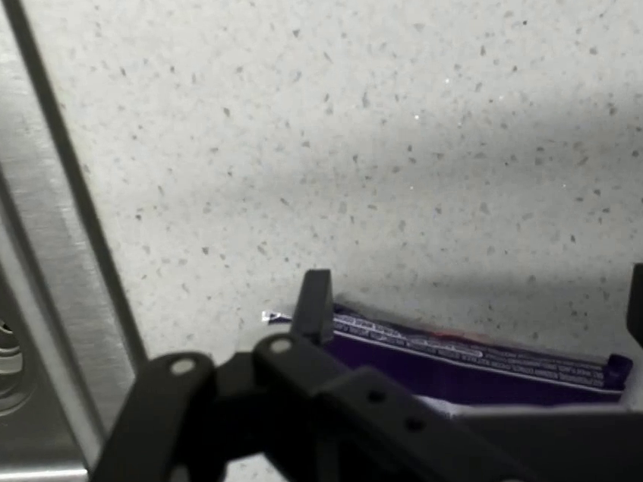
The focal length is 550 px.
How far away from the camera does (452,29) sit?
0.170 metres

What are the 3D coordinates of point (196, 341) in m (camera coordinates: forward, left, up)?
(0.233, 0.050, -0.041)

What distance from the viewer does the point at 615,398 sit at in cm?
20.0

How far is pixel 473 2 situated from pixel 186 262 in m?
0.138

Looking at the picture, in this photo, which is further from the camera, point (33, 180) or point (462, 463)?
point (33, 180)

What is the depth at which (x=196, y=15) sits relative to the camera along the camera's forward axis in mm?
181

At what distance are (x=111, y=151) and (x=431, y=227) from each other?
0.386ft

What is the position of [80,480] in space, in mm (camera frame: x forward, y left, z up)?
(420, 171, -171)

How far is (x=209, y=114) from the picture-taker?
19.4 cm

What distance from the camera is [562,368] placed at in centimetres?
19.9

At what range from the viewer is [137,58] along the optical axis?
190 mm

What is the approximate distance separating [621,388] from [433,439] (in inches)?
6.17

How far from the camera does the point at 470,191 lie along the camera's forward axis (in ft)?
0.623

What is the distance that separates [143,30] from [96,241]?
0.081 meters

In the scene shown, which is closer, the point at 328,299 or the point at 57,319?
the point at 328,299

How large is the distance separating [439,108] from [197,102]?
0.082 metres

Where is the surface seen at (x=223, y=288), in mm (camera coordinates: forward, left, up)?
(221, 38, -18)

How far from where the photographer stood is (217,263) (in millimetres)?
217

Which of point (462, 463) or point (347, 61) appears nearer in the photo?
point (462, 463)

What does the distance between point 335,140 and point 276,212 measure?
0.115 ft

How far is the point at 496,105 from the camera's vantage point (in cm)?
17.7

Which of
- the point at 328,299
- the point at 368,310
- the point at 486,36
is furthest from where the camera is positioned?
the point at 368,310

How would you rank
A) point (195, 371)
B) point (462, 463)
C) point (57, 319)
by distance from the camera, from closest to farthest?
point (462, 463) → point (195, 371) → point (57, 319)
